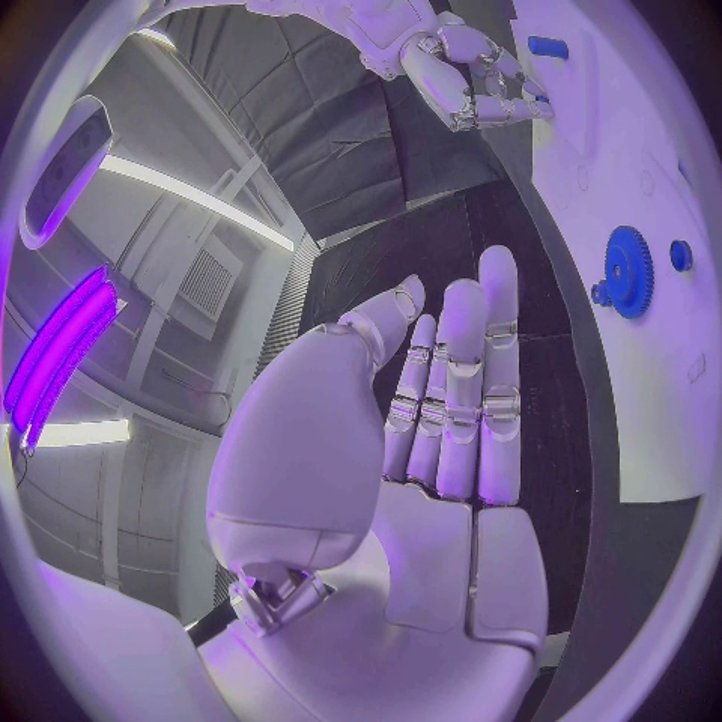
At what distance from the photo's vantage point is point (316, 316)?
1.11 meters

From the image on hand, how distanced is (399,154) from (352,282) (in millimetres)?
589

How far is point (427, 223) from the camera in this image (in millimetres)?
898

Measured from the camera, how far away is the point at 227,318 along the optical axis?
156.7cm

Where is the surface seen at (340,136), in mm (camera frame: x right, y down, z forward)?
(-122, -885, 764)

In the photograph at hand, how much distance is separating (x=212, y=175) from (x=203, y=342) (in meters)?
1.39

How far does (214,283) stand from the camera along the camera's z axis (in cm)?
146.6

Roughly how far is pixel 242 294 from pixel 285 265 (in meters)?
0.48

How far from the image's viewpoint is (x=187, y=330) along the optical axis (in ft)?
4.21

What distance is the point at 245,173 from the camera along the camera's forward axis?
1.59m

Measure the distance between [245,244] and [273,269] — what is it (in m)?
0.36

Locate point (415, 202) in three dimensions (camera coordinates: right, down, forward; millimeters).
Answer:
(280, -718, 993)

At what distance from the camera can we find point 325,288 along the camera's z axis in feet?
3.79

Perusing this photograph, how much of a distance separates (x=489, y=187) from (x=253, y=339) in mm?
1914

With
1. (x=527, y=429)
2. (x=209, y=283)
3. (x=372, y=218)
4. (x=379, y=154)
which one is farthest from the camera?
(x=209, y=283)

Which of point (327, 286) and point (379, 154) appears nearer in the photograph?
point (379, 154)

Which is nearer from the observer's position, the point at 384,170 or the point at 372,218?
the point at 384,170

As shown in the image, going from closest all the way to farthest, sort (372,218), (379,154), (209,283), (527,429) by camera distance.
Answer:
(527,429) → (379,154) → (372,218) → (209,283)

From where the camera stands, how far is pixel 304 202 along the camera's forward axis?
3.624 feet

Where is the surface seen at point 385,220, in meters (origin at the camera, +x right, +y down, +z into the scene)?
(0.117, -0.663, 1.079)

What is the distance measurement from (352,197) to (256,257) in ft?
4.38

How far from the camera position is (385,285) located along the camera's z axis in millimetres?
920
